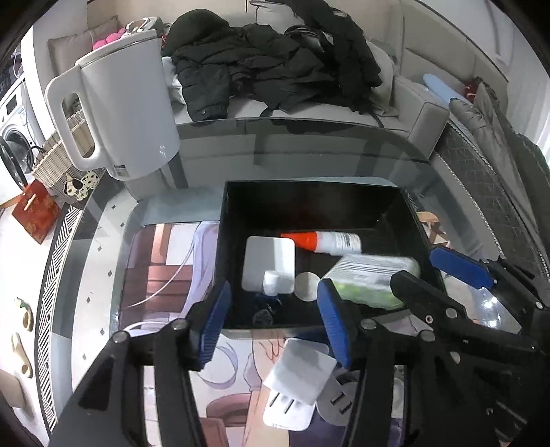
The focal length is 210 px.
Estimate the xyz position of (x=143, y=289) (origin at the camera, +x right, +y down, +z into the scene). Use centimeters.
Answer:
(-13.2, 6.2, 17.8)

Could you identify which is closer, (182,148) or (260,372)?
(260,372)

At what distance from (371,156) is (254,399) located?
0.405m

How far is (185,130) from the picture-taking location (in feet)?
1.206

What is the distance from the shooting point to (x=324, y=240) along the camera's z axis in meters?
0.200

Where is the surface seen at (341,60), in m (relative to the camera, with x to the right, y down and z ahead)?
(0.232, -0.576, 0.523)

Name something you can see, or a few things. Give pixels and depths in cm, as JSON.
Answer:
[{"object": "orange-capped white bottle", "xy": [323, 241], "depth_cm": 19.9}, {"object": "black open box", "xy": [309, 203], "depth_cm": 19.1}, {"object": "green bottle", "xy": [371, 278], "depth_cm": 15.3}, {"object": "white plug adapter", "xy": [299, 374], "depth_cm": 12.0}, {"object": "white power adapter", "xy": [269, 262], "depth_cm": 17.9}, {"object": "white electric kettle", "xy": [127, 106], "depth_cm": 19.4}]

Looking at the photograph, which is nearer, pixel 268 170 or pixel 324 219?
pixel 324 219

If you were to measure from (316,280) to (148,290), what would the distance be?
166 mm

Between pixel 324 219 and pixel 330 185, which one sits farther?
pixel 324 219

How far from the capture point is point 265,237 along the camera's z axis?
19.4 centimetres

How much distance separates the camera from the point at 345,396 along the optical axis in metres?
0.120

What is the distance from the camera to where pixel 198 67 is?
0.562 meters

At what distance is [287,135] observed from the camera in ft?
1.204

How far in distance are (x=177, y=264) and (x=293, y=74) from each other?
67.4 cm

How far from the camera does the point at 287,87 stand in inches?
22.78

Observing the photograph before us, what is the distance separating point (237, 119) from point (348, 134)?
233mm

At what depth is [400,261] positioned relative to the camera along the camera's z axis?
0.156 meters
